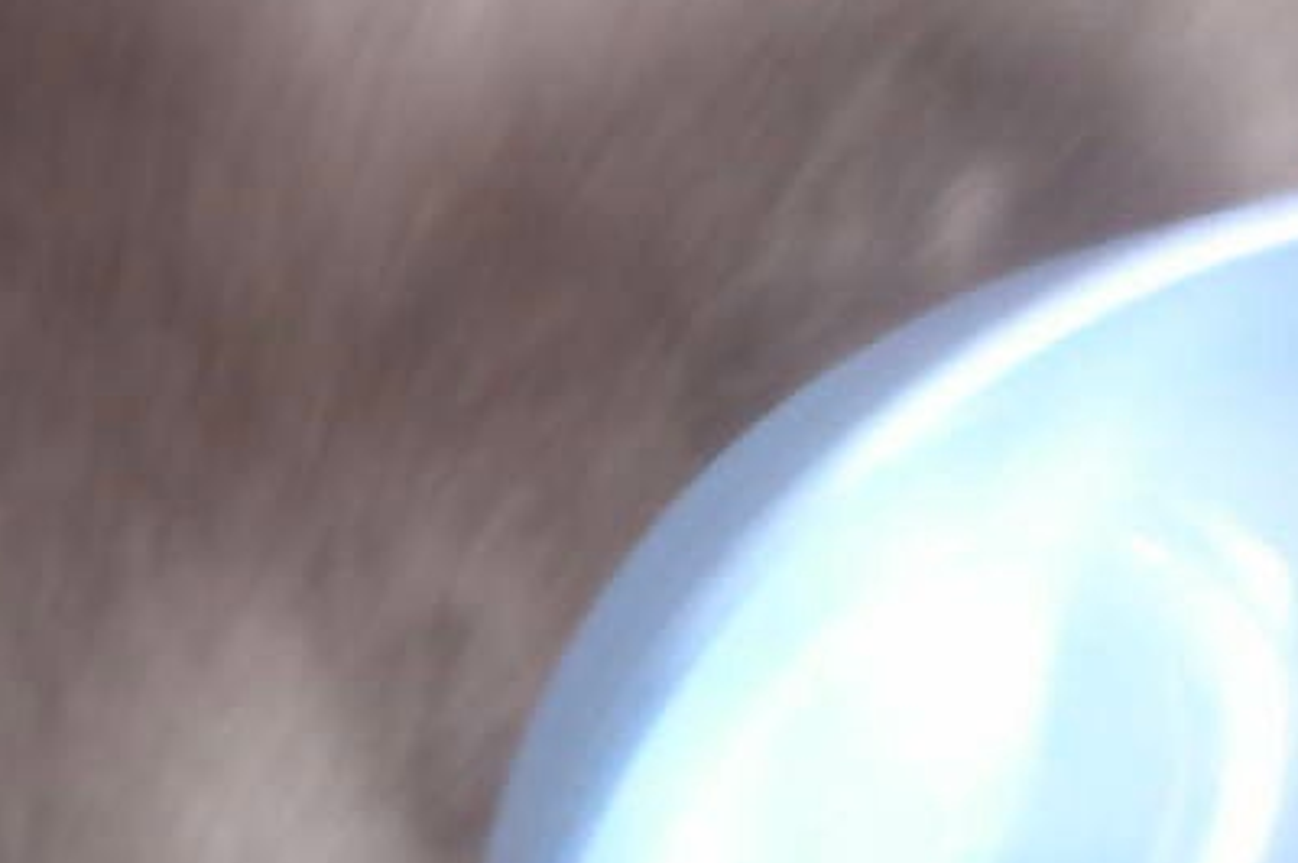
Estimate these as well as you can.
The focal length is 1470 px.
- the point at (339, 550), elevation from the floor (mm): 0
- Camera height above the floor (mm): 171
